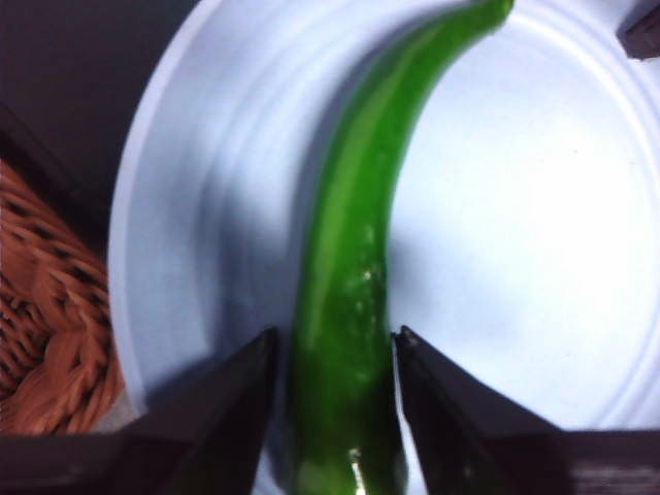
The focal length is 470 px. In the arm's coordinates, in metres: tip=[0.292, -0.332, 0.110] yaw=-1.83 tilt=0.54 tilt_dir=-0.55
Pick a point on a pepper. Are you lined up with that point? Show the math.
Pepper: pixel (347, 279)
Going straight down, the gripper lands at: (337, 342)
Offset right in the image: about -0.001 m
Offset up in the image: about 0.016 m
Image right, in the arm's axes = (cos(yaw), sin(yaw)) = (cos(-1.83), sin(-1.83)) = (-0.256, -0.967)
Image up, in the arm's axes = (-sin(yaw), cos(yaw)) = (0.967, -0.256)
Move = offset right * image right + offset up * image up = -0.001 * (-0.256, -0.967) + 0.016 * (0.967, -0.256) = (0.016, -0.003) m
New position = tip + move = (0.292, -0.332) + (0.016, -0.003) = (0.308, -0.335) m
Distance to move = sqrt(0.016^2 + (-0.003)^2) = 0.016 m
Lined up (within 0.02 m)? 0.016 < 0.02, so yes
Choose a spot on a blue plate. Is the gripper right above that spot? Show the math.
Blue plate: pixel (206, 134)
Going straight down, the gripper lands at: (337, 342)
Offset right in the image: about -0.036 m
Offset up in the image: about 0.054 m
Image right, in the arm's axes = (cos(yaw), sin(yaw)) = (cos(-1.83), sin(-1.83)) = (-0.256, -0.967)
Image up, in the arm's axes = (-sin(yaw), cos(yaw)) = (0.967, -0.256)
Move = offset right * image right + offset up * image up = -0.036 * (-0.256, -0.967) + 0.054 * (0.967, -0.256) = (0.061, 0.021) m
New position = tip + move = (0.292, -0.332) + (0.061, 0.021) = (0.353, -0.311) m
Distance to move = sqrt(0.061^2 + 0.021^2) = 0.065 m
Lined up (within 0.02 m)? 0.065 >= 0.02, so no
